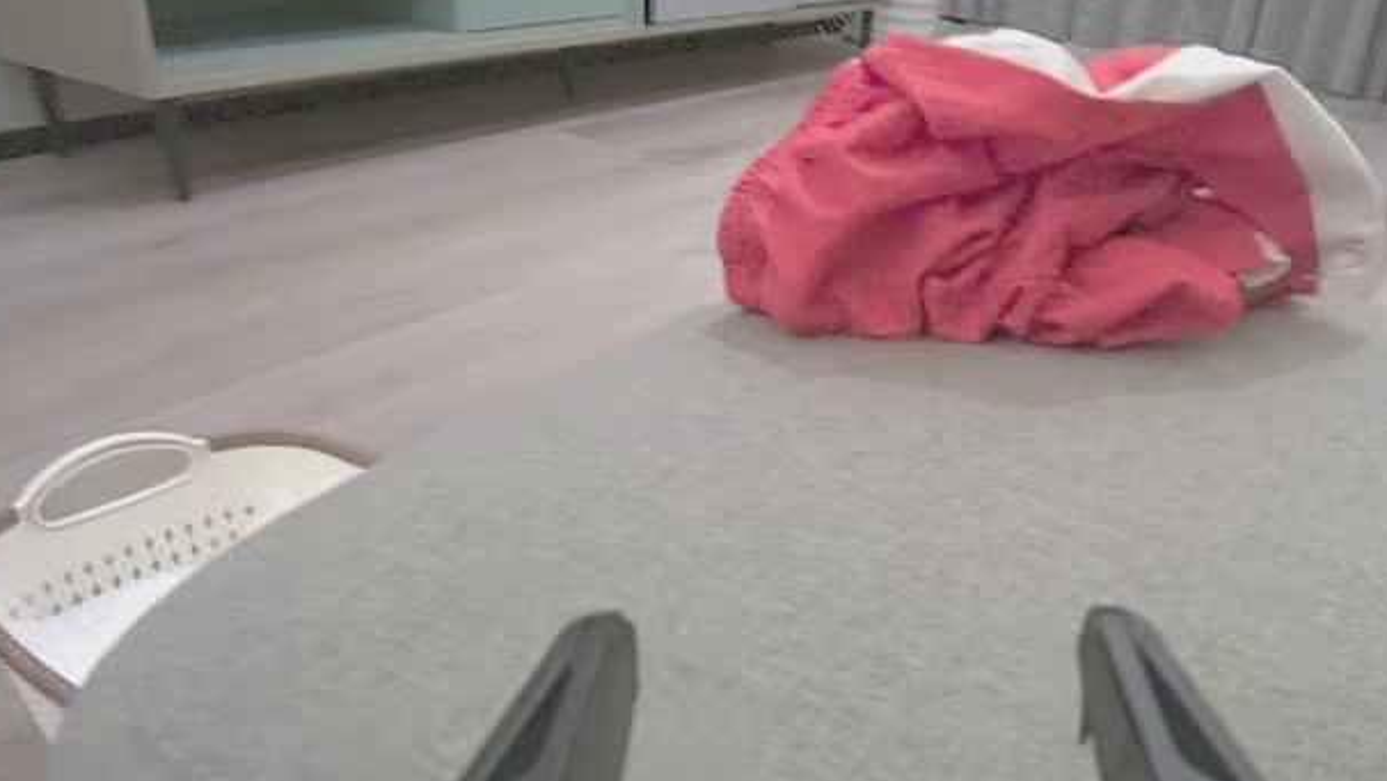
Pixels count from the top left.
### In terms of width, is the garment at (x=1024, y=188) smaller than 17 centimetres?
yes

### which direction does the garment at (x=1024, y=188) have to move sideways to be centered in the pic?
left

